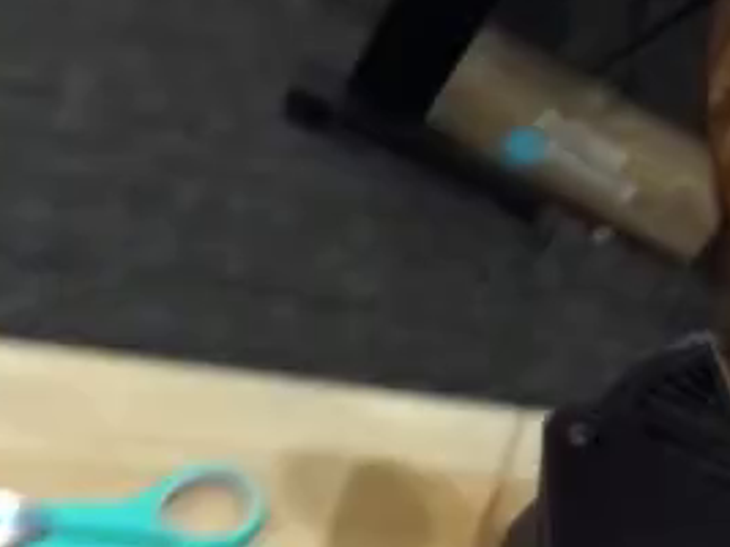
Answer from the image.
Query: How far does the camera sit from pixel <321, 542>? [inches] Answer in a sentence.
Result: The depth of pixel <321, 542> is 18.4in.
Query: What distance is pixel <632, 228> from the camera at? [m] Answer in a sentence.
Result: The estimated depth of pixel <632, 228> from the camera is 1.983m.
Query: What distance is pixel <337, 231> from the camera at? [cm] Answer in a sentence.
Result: In camera coordinates, pixel <337, 231> has a depth of 177.2cm.
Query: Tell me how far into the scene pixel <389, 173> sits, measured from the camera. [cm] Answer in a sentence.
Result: Relative to the camera, pixel <389, 173> sits at a depth of 188.4cm.
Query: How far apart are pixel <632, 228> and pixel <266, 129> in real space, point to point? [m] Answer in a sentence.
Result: From pixel <632, 228> to pixel <266, 129> it is 0.750m.
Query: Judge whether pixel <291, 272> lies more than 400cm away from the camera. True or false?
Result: False
